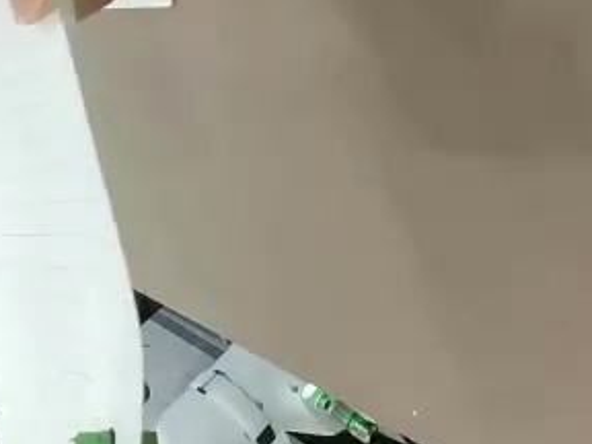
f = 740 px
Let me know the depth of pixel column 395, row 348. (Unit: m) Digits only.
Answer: 0.469
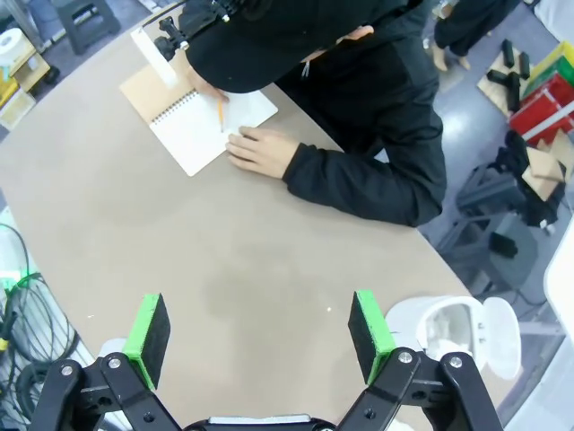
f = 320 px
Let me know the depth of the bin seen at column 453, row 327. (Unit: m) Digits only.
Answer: 0.471
